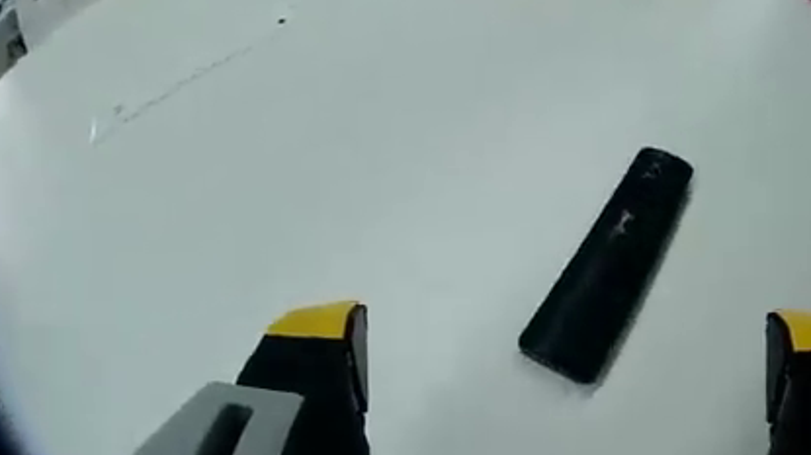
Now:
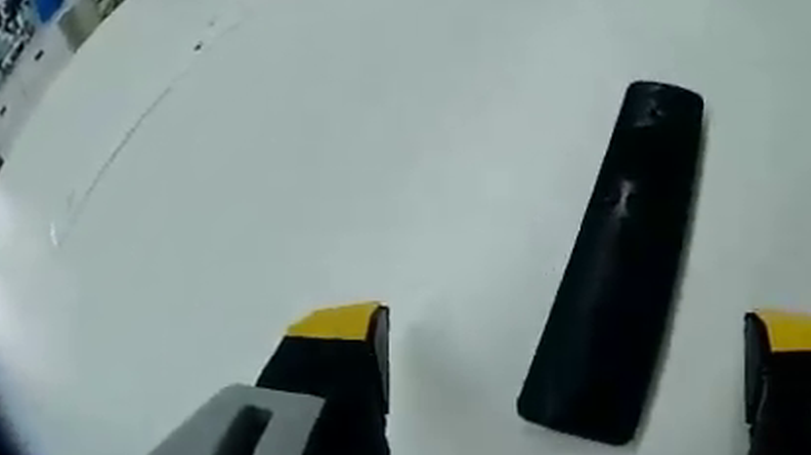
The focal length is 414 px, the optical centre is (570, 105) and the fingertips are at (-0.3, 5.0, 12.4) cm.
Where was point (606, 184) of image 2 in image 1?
[612, 210]
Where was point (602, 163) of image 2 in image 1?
[611, 197]
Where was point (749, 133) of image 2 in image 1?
[725, 202]
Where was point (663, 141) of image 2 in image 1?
[657, 191]
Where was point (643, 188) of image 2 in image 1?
[637, 219]
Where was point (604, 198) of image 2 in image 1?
[608, 219]
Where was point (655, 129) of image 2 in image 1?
[654, 182]
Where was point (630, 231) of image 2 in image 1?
[621, 246]
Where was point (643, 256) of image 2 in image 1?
[628, 263]
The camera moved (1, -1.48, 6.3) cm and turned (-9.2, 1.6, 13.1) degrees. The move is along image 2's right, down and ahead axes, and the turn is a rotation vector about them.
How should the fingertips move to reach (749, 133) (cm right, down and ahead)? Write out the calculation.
Match in image 1: (725, 202)
Lens distortion: too large to triangulate
Depth by eye ≈ 19.1 cm
Right of the camera ≈ 8.8 cm
Down from the camera ≈ 1.4 cm
From the fingertips = (right, down, depth) - fingertips = (8.8, 1.4, 19.1) - (-0.3, 5.0, 12.4) = (9.1, -3.6, 6.7) cm
Is that point where the fingertips would close? no
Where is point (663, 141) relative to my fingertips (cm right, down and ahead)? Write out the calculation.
Match in image 1: (657, 191)
Lens distortion: small
Corrected for the turn = (657, 191) rotated by (9.2, -1.6, -13.1) degrees = (653, 104)
Shift in y = 104 - 141 = -37 px
Pixels from centre = 104 - 105 = -1 px
Depth = (focal length * move down - pixels from centre * move ahead) / shift = (414 * (-1.48) - (-1) * 6.3) / (-37) = (-612.72 - (-6.3)) / (-37) = -606.42 / (-37) = 16.4 cm
Right of the camera = (x - centre x) * depth / focal length = (663 - 570) * 16.4 / 414 = 3.7 cm
Down from the camera = (y - centre y) * depth / focal length = (141 - 105) * 16.4 / 414 = 1.4 cm
From the fingertips = (right, down, depth) - fingertips = (3.7, 1.4, 16.4) - (-0.3, 5.0, 12.4) = (4.0, -3.6, 4.0) cm
Is that point where the fingertips would close? no
